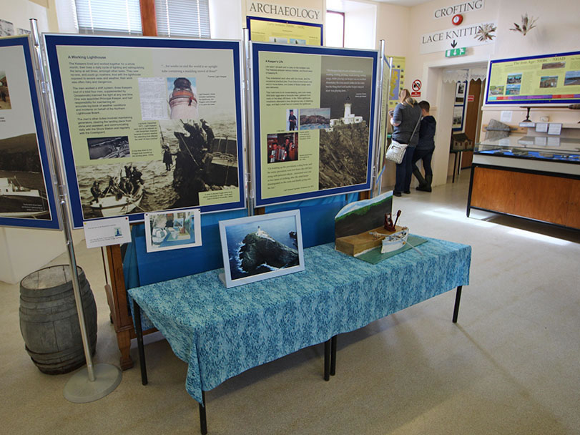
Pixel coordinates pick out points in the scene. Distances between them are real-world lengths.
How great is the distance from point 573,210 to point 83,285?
4734 millimetres

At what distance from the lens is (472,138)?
9.01 meters

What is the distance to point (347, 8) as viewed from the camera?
6742 millimetres

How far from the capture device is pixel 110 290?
2509mm

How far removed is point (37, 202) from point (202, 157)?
2.75 feet

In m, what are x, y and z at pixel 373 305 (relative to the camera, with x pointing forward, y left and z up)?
(2.30, -0.46, -0.49)

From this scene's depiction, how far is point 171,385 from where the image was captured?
2.20 meters

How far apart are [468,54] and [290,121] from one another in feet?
17.1

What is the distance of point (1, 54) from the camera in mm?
1713

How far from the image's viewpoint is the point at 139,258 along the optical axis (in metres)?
2.10

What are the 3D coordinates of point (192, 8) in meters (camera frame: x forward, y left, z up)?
(4.87, 1.20, 2.56)

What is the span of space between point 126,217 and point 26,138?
1.91 ft

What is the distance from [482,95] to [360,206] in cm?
756

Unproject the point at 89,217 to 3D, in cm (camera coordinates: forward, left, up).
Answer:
(195, 101, 0)

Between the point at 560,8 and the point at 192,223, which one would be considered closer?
the point at 192,223

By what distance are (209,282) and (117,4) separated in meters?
4.01

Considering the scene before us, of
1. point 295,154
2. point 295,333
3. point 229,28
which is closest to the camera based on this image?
point 295,333

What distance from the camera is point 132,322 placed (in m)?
2.27

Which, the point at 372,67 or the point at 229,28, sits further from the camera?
the point at 229,28

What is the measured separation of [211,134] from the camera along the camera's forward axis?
2121 mm

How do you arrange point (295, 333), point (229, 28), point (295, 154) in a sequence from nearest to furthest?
point (295, 333)
point (295, 154)
point (229, 28)

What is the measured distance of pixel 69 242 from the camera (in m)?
1.95
